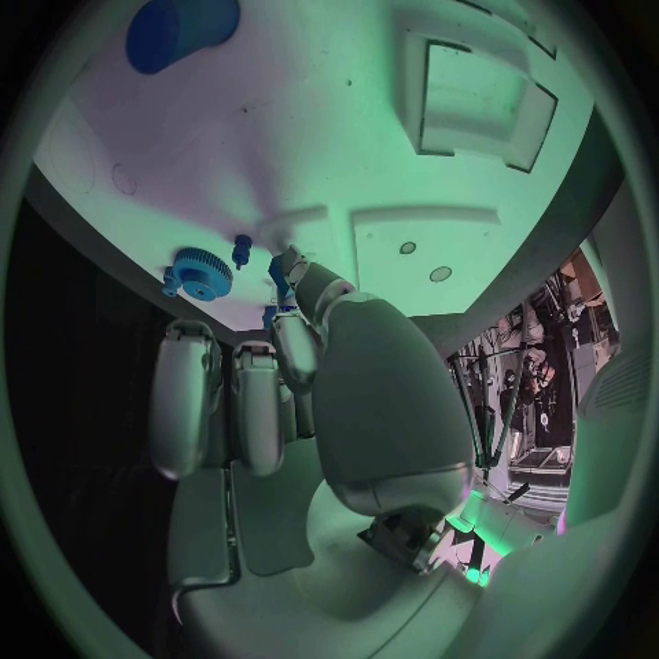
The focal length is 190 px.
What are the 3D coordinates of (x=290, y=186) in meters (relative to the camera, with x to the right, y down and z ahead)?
(-0.021, -0.069, 0.099)

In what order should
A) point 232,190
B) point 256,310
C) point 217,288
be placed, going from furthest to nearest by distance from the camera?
point 256,310
point 217,288
point 232,190

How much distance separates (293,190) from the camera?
10.2cm

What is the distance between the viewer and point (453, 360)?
53.1cm

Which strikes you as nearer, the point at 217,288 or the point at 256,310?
the point at 217,288

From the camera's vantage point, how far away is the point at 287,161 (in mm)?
86

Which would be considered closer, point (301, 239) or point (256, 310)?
point (301, 239)

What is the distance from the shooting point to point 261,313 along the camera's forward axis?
0.25m

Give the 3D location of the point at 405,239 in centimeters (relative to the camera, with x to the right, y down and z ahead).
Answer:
(5.9, -5.2, 12.3)

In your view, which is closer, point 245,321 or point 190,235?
point 190,235

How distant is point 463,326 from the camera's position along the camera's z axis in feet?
0.95

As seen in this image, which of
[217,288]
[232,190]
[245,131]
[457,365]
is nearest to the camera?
[245,131]

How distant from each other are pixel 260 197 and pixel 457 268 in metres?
0.17

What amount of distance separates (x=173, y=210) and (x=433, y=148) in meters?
0.16

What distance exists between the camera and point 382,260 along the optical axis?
0.473ft

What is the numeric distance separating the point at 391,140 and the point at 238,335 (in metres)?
0.36

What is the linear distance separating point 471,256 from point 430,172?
8.2 cm

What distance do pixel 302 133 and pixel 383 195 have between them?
58 millimetres

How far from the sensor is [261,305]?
229 mm

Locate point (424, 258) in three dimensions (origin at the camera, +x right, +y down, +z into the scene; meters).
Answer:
(0.084, -0.046, 0.138)

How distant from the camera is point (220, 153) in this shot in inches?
2.97

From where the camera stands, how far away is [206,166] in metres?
0.08

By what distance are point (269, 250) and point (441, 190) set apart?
0.419 feet
